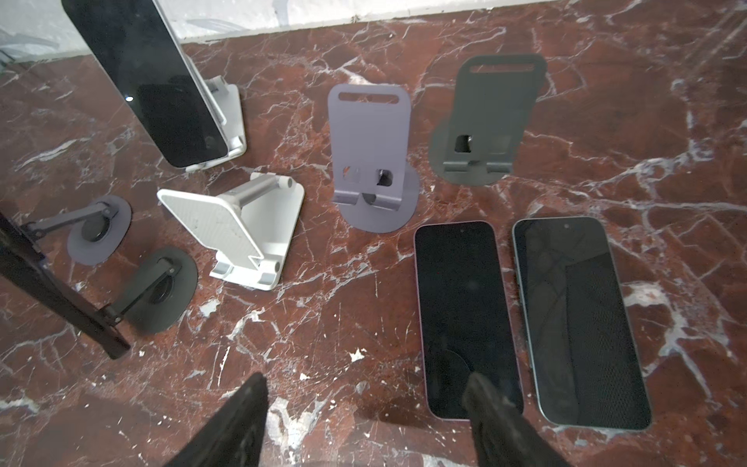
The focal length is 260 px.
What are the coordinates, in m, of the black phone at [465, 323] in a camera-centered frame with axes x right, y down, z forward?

[0.084, 0.068, 0.217]

